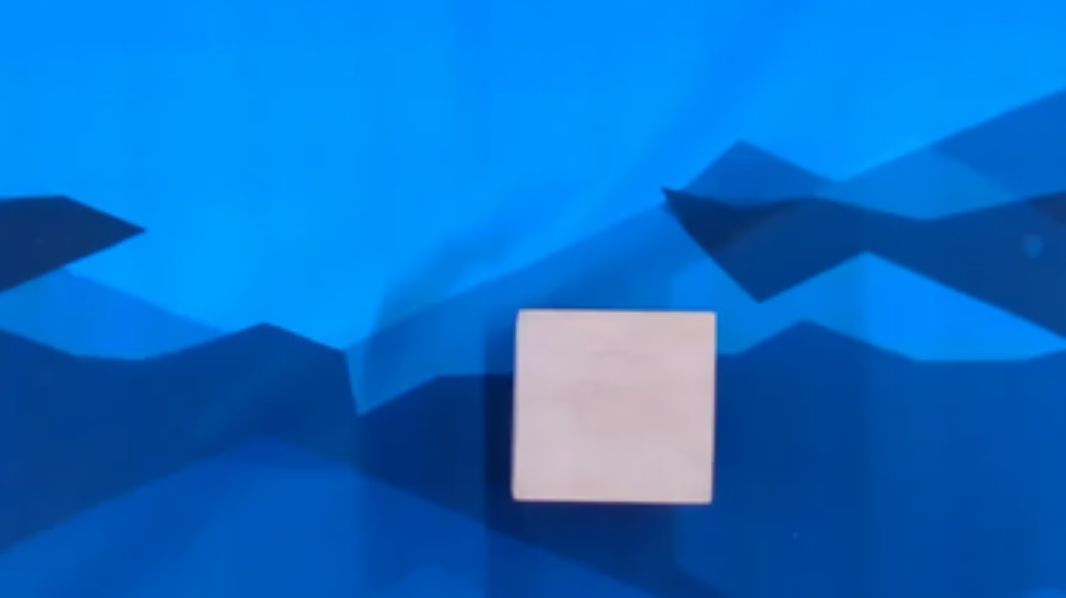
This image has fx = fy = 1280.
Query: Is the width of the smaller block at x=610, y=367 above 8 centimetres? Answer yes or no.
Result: No
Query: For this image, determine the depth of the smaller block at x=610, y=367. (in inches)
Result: 15.4
